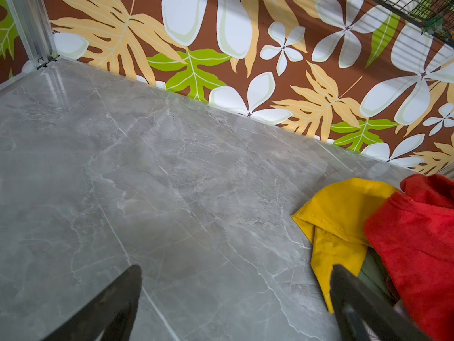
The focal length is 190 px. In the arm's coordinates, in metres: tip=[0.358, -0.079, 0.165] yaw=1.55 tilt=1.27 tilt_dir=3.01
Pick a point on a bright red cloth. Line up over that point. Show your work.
Bright red cloth: pixel (439, 240)
Going straight down, the gripper lands at: (184, 329)
Offset right in the image ≈ 0.243 m
Offset up in the image ≈ 0.061 m
Image right, in the arm's axes = (cos(yaw), sin(yaw)) = (cos(1.55), sin(1.55)) = (0.021, 1.000)
Image up, in the arm's axes = (-sin(yaw), cos(yaw)) = (-1.000, 0.021)
Move = offset right × image right + offset up × image up = 0.243 × (0.021, 1.000) + 0.061 × (-1.000, 0.021) = (-0.056, 0.244) m
New position = tip + move = (0.358, -0.079) + (-0.056, 0.244) = (0.302, 0.165) m
Length of the move = √((-0.056)² + 0.244²) = 0.250 m
Lined up already (within 0.02 m)? 0.250 ≥ 0.02, so no
